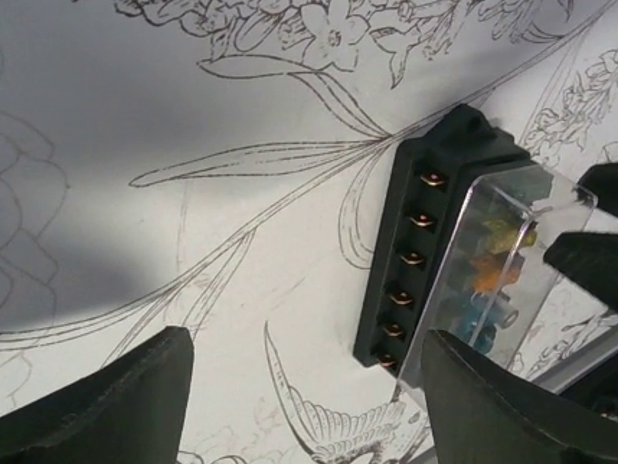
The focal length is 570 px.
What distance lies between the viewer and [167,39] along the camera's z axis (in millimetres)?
127

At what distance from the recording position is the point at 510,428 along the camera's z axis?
0.273 ft

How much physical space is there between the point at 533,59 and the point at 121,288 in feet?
0.526

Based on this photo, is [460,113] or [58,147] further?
[460,113]

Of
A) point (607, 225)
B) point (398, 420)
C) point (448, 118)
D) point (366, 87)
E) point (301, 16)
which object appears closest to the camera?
point (301, 16)

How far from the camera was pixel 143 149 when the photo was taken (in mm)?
136

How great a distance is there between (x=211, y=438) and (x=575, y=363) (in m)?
0.309

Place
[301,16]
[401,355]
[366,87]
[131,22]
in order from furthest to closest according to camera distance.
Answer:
[401,355] > [366,87] > [301,16] > [131,22]

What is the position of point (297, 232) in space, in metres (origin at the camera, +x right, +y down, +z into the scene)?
(-0.004, 0.000, 0.178)

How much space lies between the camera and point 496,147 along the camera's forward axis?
0.611ft

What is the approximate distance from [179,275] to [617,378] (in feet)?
1.382

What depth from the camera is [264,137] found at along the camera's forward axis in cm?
15.4

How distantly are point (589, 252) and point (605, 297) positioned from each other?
2.0 cm

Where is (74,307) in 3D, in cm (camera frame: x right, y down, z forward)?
(-6.1, 2.0, 14.5)

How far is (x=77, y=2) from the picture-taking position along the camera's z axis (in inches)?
4.46

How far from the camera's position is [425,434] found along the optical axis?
0.312 metres

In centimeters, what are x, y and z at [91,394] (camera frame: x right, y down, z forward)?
(-3.7, 2.8, 9.5)

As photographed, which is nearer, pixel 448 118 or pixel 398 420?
pixel 448 118

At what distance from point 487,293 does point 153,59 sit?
12.4cm

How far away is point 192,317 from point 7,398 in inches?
2.11

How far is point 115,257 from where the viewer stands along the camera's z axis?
0.145m

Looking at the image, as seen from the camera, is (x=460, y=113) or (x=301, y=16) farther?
(x=460, y=113)

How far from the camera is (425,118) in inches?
7.36
